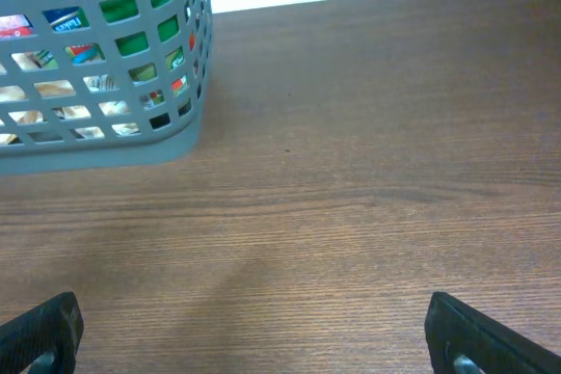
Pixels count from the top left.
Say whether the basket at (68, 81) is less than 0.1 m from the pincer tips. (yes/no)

no

